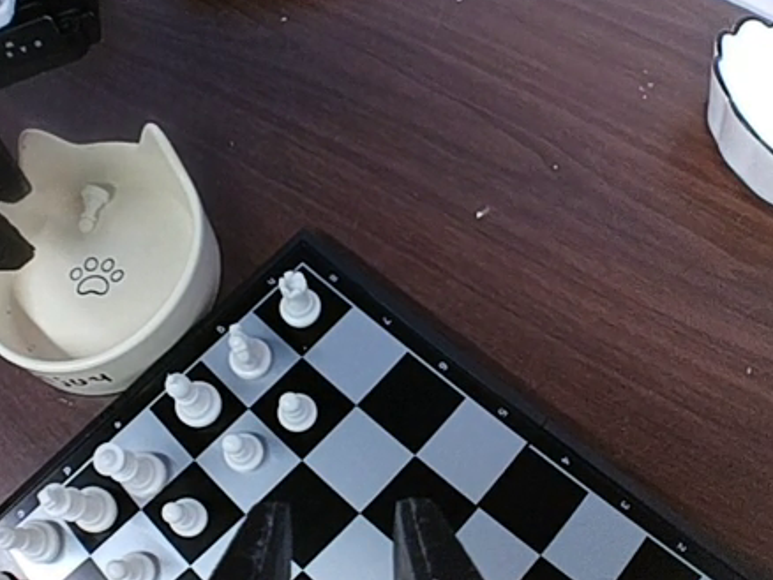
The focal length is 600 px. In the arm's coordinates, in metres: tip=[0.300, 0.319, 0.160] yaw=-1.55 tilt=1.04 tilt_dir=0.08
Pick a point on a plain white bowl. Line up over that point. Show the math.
Plain white bowl: pixel (770, 173)
Where the gripper would land: (380, 559)
Error right in the image ≈ 0.218 m
Error up in the image ≈ 0.156 m
Image right, in the arm's axes = (cos(yaw), sin(yaw)) = (cos(-1.55), sin(-1.55)) = (0.021, -1.000)
Image up, in the arm's axes = (-sin(yaw), cos(yaw)) = (1.000, 0.021)
Move = error right × image right + error up × image up = 0.218 × (0.021, -1.000) + 0.156 × (1.000, 0.021) = (0.161, -0.215) m
Target = tip + move = (0.300, 0.319) + (0.161, -0.215) = (0.461, 0.104) m
Distance to move = √(0.161² + (-0.215)²) = 0.269 m
Lined up already (within 0.02 m)? 0.269 ≥ 0.02, so no
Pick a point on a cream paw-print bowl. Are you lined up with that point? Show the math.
Cream paw-print bowl: pixel (119, 279)
Where the gripper would land: (380, 559)
Error right in the image ≈ -0.124 m
Error up in the image ≈ 0.130 m
Image right, in the arm's axes = (cos(yaw), sin(yaw)) = (cos(-1.55), sin(-1.55)) = (0.021, -1.000)
Image up, in the arm's axes = (-sin(yaw), cos(yaw)) = (1.000, 0.021)
Move = error right × image right + error up × image up = -0.124 × (0.021, -1.000) + 0.130 × (1.000, 0.021) = (0.127, 0.127) m
Target = tip + move = (0.300, 0.319) + (0.127, 0.127) = (0.427, 0.446) m
Distance to move = √(0.127² + 0.127²) = 0.180 m
Lined up (within 0.02 m)? 0.180 ≥ 0.02, so no
